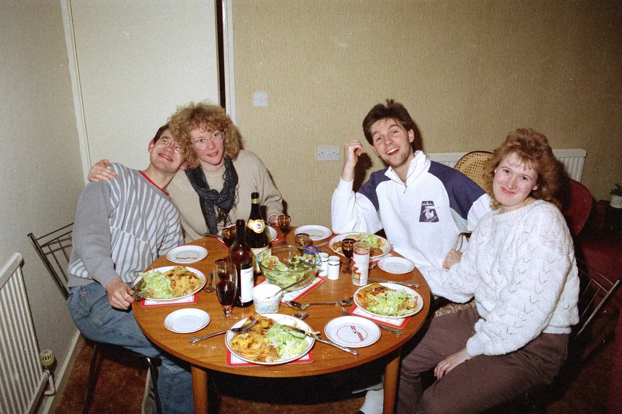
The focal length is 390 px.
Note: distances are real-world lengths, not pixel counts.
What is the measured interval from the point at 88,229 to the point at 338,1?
8.52 feet

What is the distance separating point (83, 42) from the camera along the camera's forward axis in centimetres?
292

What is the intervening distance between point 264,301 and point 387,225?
113 cm

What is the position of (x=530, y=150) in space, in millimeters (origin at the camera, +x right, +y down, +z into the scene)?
(937, -240, 1683)

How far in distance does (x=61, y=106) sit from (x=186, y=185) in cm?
116

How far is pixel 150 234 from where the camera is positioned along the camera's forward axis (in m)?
2.16

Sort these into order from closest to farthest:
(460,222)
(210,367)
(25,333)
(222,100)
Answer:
(210,367)
(25,333)
(460,222)
(222,100)

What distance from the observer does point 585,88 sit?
3941 mm

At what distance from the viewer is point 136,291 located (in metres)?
1.58

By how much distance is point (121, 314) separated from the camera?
1860 millimetres

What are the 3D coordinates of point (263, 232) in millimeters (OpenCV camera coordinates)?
(-250, 132, 2070)

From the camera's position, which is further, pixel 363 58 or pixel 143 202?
pixel 363 58

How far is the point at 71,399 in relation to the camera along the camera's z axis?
2.28 metres

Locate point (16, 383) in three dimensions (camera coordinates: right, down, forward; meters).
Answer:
(-1.30, 0.78, 1.75)

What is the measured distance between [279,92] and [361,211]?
1.49 meters

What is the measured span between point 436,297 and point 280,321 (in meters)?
0.94

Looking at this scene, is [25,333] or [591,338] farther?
[591,338]

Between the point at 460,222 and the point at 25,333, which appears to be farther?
the point at 460,222

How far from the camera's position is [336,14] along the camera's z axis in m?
3.28

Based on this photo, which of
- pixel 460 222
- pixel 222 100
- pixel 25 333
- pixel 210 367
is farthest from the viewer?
pixel 222 100

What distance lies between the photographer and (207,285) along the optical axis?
1717mm

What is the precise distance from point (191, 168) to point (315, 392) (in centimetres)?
153

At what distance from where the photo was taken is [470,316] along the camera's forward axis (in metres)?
1.94
